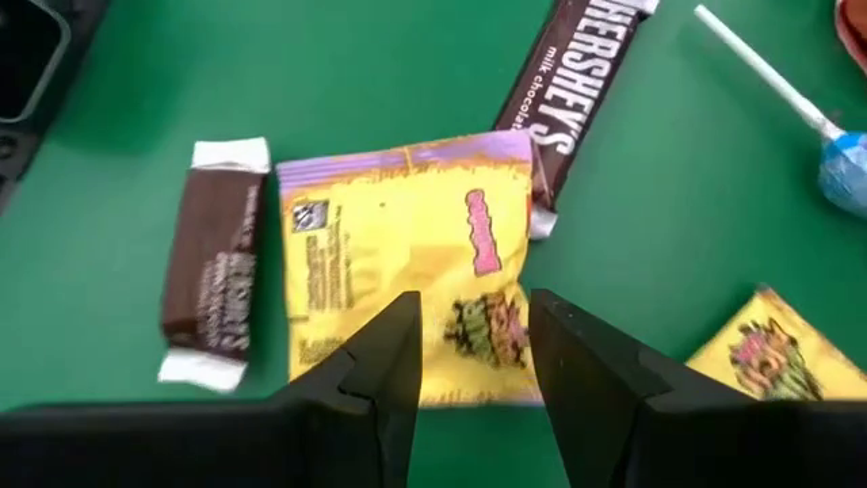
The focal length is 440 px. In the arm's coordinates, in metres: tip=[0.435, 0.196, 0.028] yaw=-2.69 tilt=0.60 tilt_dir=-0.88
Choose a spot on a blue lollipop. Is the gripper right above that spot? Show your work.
Blue lollipop: at (839, 171)
Spot straight below the gripper: (476, 319)
Gap right in the image ≈ 0.095 m
Gap up in the image ≈ 0.038 m
Image right, in the arm's axes = (cos(yaw), sin(yaw)) = (cos(-2.69), sin(-2.69)) = (-0.900, -0.436)
Image up, in the arm's axes = (-sin(yaw), cos(yaw)) = (0.436, -0.900)
Move = gap right · image right + gap up · image up = 0.095 · (-0.900, -0.436) + 0.038 · (0.436, -0.900) = (-0.069, -0.076) m
New position = tip + move = (0.435, 0.196) + (-0.069, -0.076) = (0.366, 0.120) m
Length of the move = √((-0.069)² + (-0.076)²) = 0.103 m
Lined up (within 0.02 m)? 0.103 ≥ 0.02, so no
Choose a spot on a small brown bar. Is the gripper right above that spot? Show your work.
Small brown bar: at (217, 265)
Spot straight below the gripper: (476, 319)
Gap right in the image ≈ -0.078 m
Gap up in the image ≈ 0.017 m
Image right, in the arm's axes = (cos(yaw), sin(yaw)) = (cos(-2.69), sin(-2.69)) = (-0.900, -0.436)
Image up, in the arm's axes = (-sin(yaw), cos(yaw)) = (0.436, -0.900)
Move = gap right · image right + gap up · image up = -0.078 · (-0.900, -0.436) + 0.017 · (0.436, -0.900) = (0.078, 0.019) m
New position = tip + move = (0.435, 0.196) + (0.078, 0.019) = (0.513, 0.215) m
Length of the move = √(0.078² + 0.019²) = 0.080 m
Lined up (within 0.02 m)? 0.080 ≥ 0.02, so no
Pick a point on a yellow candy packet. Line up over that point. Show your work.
Yellow candy packet: at (405, 258)
Spot straight below the gripper: (476, 319)
Gap right in the image ≈ -0.019 m
Gap up in the image ≈ 0.017 m
Image right, in the arm's axes = (cos(yaw), sin(yaw)) = (cos(-2.69), sin(-2.69)) = (-0.900, -0.436)
Image up, in the arm's axes = (-sin(yaw), cos(yaw)) = (0.436, -0.900)
Move = gap right · image right + gap up · image up = -0.019 · (-0.900, -0.436) + 0.017 · (0.436, -0.900) = (0.025, -0.007) m
New position = tip + move = (0.435, 0.196) + (0.025, -0.007) = (0.460, 0.189) m
Length of the move = √(0.025² + (-0.007)²) = 0.026 m
Lined up to begin with (within 0.02 m)? 0.026 ≥ 0.02, so no
